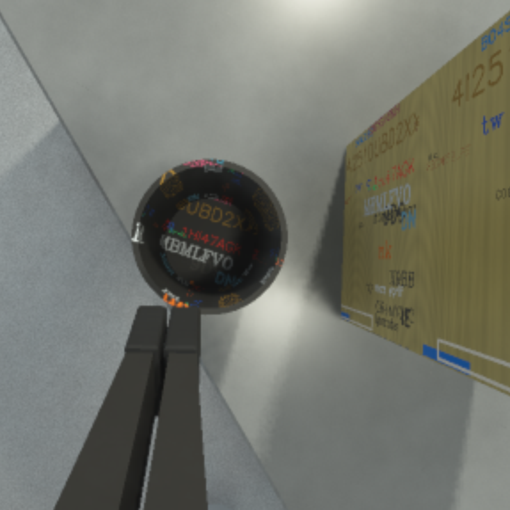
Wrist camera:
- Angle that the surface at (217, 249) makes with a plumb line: 90 degrees
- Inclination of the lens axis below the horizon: 84 degrees
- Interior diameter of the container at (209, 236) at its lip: 2 in
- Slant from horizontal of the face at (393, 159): 90 degrees
